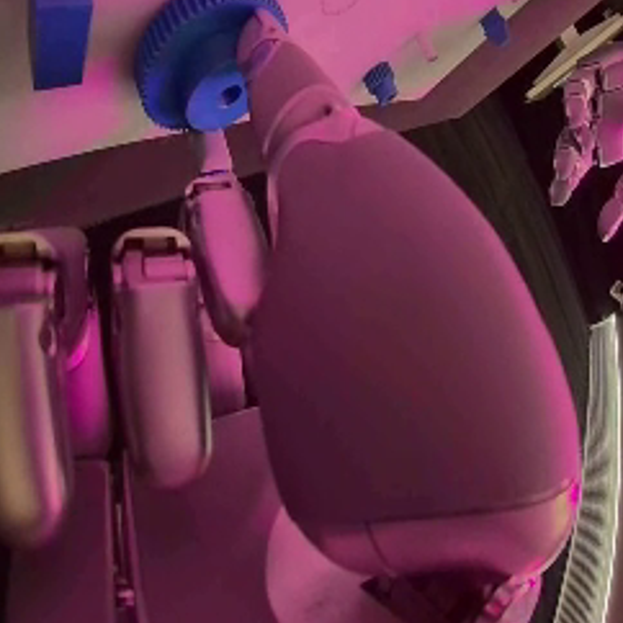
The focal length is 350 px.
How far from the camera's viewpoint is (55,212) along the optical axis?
169 mm

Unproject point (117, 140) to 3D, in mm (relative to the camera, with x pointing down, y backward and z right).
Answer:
(-62, -144, -95)

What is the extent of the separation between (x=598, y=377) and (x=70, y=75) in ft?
10.081

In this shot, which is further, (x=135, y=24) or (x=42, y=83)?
(x=135, y=24)

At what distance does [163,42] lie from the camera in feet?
0.302

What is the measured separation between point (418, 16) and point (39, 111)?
0.218 m

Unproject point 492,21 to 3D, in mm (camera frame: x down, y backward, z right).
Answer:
(-188, -228, 161)

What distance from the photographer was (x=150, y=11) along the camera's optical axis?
3.49 inches

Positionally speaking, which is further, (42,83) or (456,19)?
(456,19)

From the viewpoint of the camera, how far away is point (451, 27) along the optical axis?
0.223 m

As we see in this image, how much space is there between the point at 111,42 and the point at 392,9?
0.499ft

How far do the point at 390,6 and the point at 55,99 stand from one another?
0.173 m

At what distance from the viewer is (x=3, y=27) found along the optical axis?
59mm

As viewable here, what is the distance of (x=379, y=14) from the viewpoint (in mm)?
161

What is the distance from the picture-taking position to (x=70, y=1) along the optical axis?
4.8 cm

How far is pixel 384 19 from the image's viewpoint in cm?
16.9

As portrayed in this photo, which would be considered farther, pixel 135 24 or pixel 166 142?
pixel 166 142

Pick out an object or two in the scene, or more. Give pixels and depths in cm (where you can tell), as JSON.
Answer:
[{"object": "gear", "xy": [207, 52]}, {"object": "blue block", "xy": [60, 3], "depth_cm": 4.7}]
